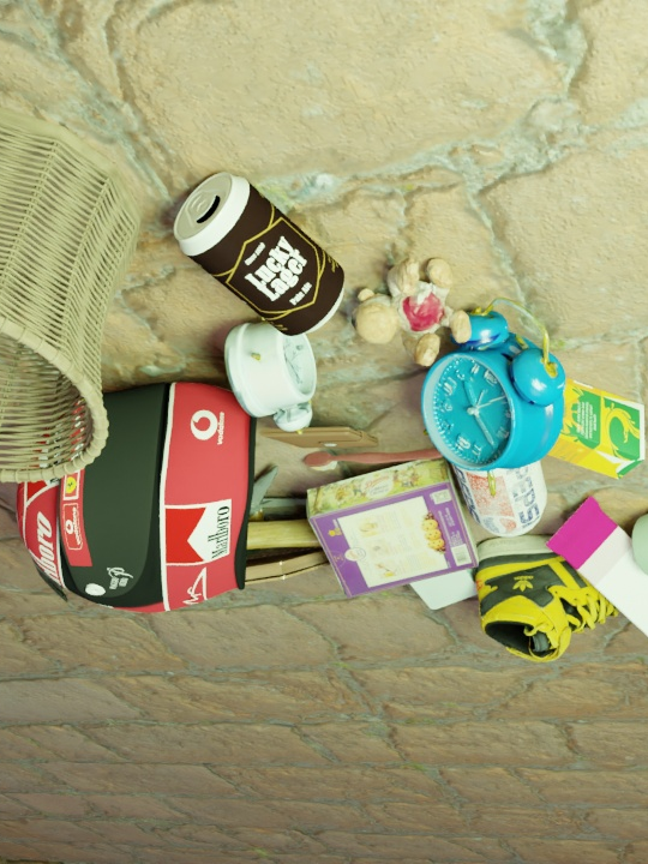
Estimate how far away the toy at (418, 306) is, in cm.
87.7
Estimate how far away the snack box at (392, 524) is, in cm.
112.7
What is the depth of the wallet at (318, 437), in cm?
104.7
